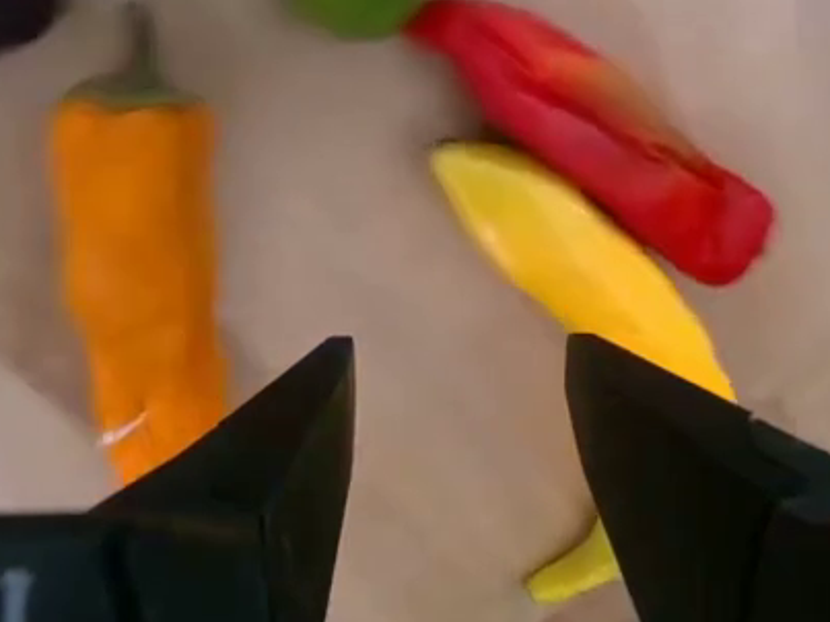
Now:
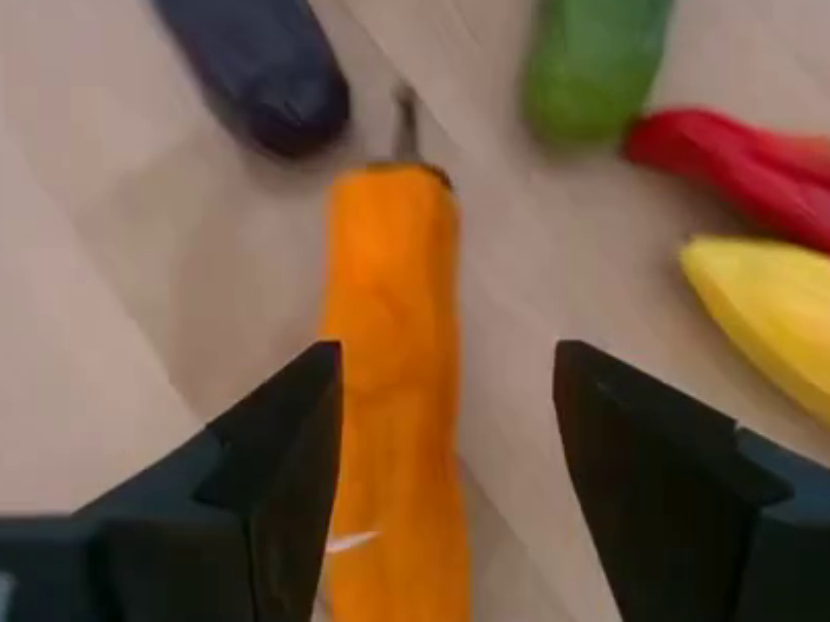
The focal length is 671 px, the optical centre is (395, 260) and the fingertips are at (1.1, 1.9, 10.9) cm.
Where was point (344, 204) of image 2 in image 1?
[72, 149]
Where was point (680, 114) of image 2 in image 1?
[457, 8]
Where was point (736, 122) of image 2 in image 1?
[505, 32]
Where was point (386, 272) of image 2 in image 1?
[129, 231]
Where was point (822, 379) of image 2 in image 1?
[522, 276]
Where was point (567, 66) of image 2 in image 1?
out of view
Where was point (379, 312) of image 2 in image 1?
[130, 265]
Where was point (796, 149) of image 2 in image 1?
[548, 71]
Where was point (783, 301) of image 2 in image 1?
[509, 215]
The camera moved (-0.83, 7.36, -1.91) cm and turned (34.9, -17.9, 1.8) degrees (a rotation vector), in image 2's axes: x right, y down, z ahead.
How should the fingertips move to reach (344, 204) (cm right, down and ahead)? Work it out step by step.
Match in image 1: (72, 149)
Lens distortion: small
Corrected for the turn = (72, 149) rotated by (-34.9, 17.9, -1.8) degrees = (294, 581)
Shift in y = 581 - 204 = 377 px
Pixels from centre = 581 - 260 = 321 px
Depth = (focal length * move down - pixels from centre * move ahead) / shift = (671 * 7.36 - 321 * (-1.91)) / 377 = (4938.56 - (-613.11)) / 377 = 5551.67 / 377 = 14.7 cm
Right of the camera = (x - centre x) * depth / focal length = (344 - 395) * 14.7 / 671 = -1.1 cm
Down from the camera = (y - centre y) * depth / focal length = (204 - 260) * 14.7 / 671 = -1.2 cm
From the fingertips = (right, down, depth) - fingertips = (-1.1, -1.2, 14.7) - (1.1, 1.9, 10.9) = (-2.2, -3.1, 3.8) cm
If I closed now, would that point be between the fingertips? no
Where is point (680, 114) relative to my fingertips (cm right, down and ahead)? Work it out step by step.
Match in image 1: (457, 8)
Lens distortion: small
Corrected for the turn = (457, 8) rotated by (-34.9, 17.9, -1.8) degrees = (680, 426)
Shift in y = 426 - 114 = 312 px
Pixels from centre = 426 - 260 = 166 px
Depth = (focal length * move down - pixels from centre * move ahead) / shift = (671 * 7.36 - 166 * (-1.91)) / 312 = (4938.56 - (-317.06)) / 312 = 5255.62 / 312 = 16.8 cm
Right of the camera = (x - centre x) * depth / focal length = (680 - 395) * 16.8 / 671 = 7.1 cm
Down from the camera = (y - centre y) * depth / focal length = (114 - 260) * 16.8 / 671 = -3.7 cm
From the fingertips = (right, down, depth) - fingertips = (7.1, -3.7, 16.8) - (1.1, 1.9, 10.9) = (6.0, -5.6, 5.9) cm
If I closed now, would that point be between the fingertips? no
